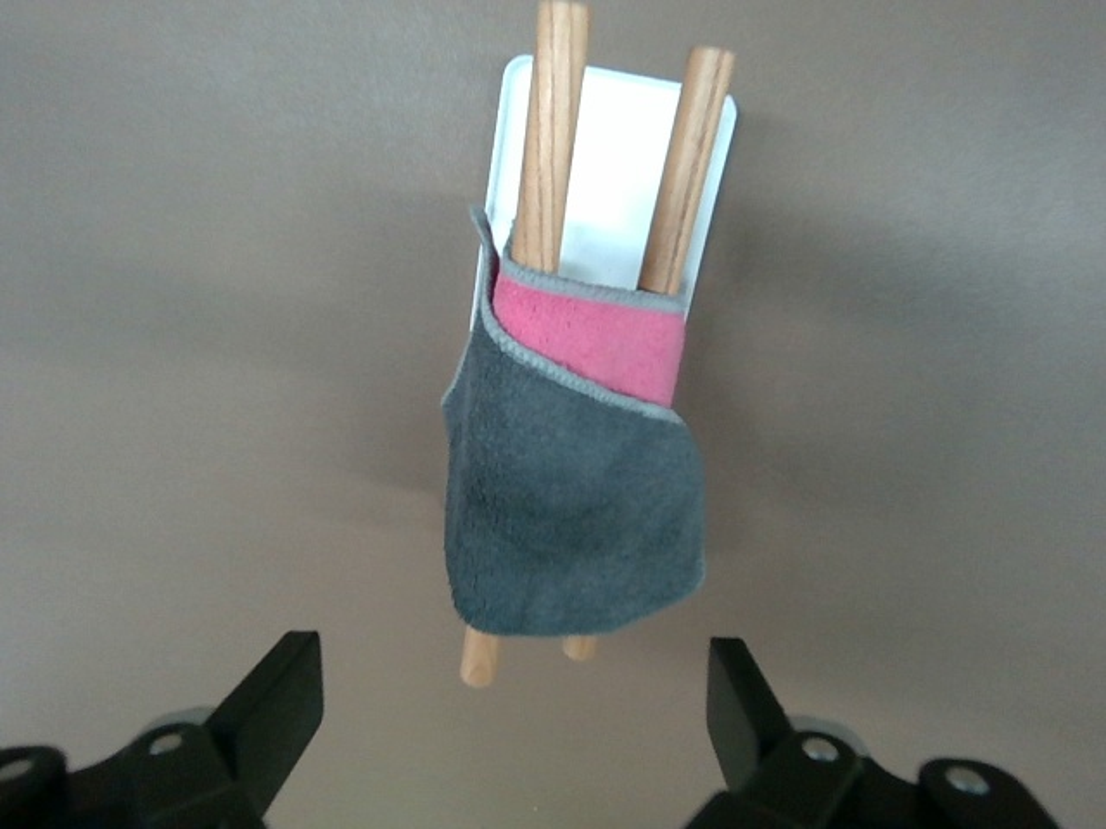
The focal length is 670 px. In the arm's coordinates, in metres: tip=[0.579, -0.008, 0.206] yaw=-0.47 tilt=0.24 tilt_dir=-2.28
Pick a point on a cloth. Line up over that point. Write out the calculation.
Cloth: at (576, 491)
Going straight down, the gripper lands at: (540, 533)
Offset right in the image ≈ 0.012 m
Offset up in the image ≈ 0.014 m
Image right, in the arm's axes = (cos(yaw), sin(yaw)) = (cos(-0.47), sin(-0.47)) = (0.892, -0.453)
Image up, in the arm's axes = (-sin(yaw), cos(yaw)) = (0.453, 0.892)
Move = offset right × image right + offset up × image up = 0.012 × (0.892, -0.453) + 0.014 × (0.453, 0.892) = (0.017, 0.007) m
Goal = tip + move = (0.579, -0.008) + (0.017, 0.007) = (0.596, -0.001) m
Length of the move = √(0.017² + 0.007²) = 0.018 m
Already lined up (within 0.02 m)? 0.018 < 0.02, so yes
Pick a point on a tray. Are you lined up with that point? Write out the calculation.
Tray: at (609, 163)
Going straight down, the gripper lands at: (540, 533)
Offset right in the image ≈ 0.025 m
Offset up in the image ≈ 0.125 m
Image right, in the arm's axes = (cos(yaw), sin(yaw)) = (cos(-0.47), sin(-0.47)) = (0.892, -0.453)
Image up, in the arm's axes = (-sin(yaw), cos(yaw)) = (0.453, 0.892)
Move = offset right × image right + offset up × image up = 0.025 × (0.892, -0.453) + 0.125 × (0.453, 0.892) = (0.079, 0.100) m
Goal = tip + move = (0.579, -0.008) + (0.079, 0.100) = (0.658, 0.092) m
Length of the move = √(0.079² + 0.100²) = 0.127 m
Lined up (within 0.02 m)? 0.127 ≥ 0.02, so no
